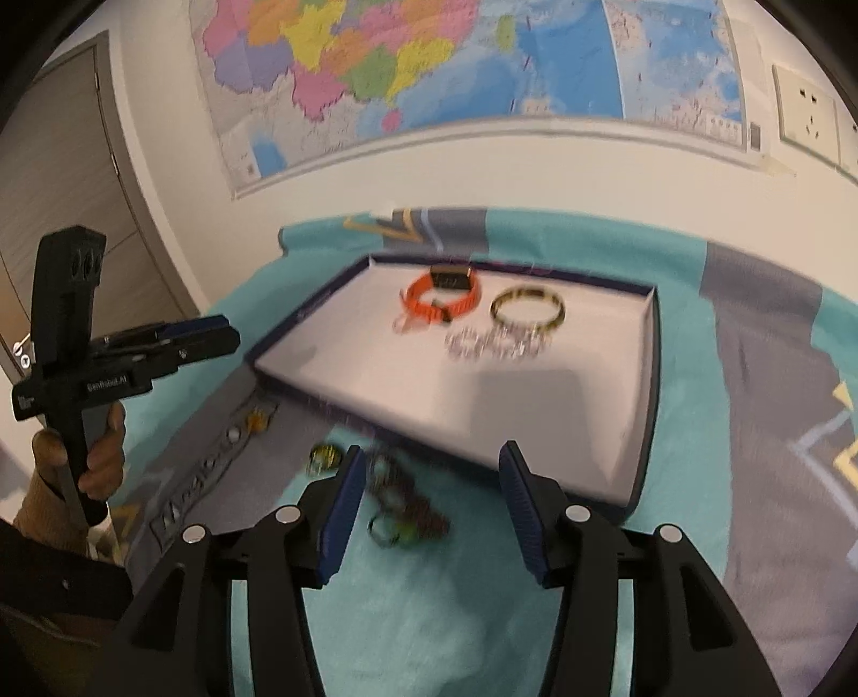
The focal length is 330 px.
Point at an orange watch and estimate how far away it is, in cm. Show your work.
Position in the image: (442, 276)
Edge pixels: (400, 295), (480, 295)
Apparent size = 480 − 400 = 80 px
True size ≈ 7.3 cm
Depth = focal length × true size / apparent size = 330 × 7.3 / 80 = 30.1 cm
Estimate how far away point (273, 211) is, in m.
0.58
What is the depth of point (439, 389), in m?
0.22
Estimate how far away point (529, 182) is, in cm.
31.2
